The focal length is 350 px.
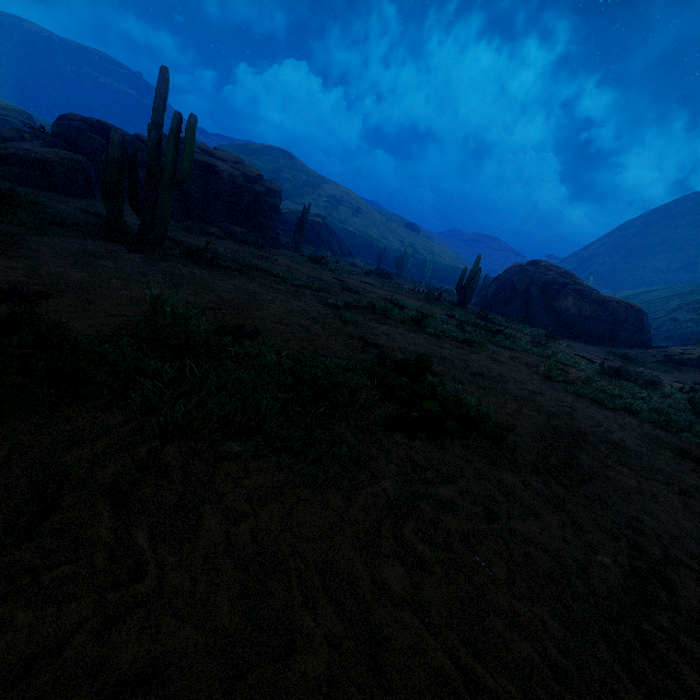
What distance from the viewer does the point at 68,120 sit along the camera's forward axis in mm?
18000

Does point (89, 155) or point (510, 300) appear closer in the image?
point (89, 155)

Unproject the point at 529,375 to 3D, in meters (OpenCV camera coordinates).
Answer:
(3.79, 0.54, 7.37)

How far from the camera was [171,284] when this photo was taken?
550cm

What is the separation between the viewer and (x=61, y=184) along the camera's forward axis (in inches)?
514

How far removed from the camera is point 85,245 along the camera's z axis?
6473mm

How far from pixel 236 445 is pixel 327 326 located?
13.1ft

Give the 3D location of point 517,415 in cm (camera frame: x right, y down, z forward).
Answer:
(216, 84, 451)

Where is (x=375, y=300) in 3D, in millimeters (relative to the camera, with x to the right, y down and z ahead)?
(880, -1704, 11984)

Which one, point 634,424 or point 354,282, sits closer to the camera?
point 634,424

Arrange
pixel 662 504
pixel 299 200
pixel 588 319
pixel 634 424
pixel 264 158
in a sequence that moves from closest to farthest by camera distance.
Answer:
pixel 662 504 → pixel 634 424 → pixel 588 319 → pixel 299 200 → pixel 264 158

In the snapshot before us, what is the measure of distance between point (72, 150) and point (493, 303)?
2739cm

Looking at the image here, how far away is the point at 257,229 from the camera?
67.5ft

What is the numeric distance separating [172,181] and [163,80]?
2168mm

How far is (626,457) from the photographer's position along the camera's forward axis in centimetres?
409

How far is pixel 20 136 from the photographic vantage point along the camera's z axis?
61.6 ft

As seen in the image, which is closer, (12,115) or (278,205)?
(278,205)

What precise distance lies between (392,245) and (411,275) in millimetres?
10030

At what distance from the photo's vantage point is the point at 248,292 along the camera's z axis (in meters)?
6.77

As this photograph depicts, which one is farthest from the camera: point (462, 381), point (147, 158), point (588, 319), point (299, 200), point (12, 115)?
point (299, 200)

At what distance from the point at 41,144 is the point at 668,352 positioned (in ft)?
115

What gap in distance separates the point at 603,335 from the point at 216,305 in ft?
80.7

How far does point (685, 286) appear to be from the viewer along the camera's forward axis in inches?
2195
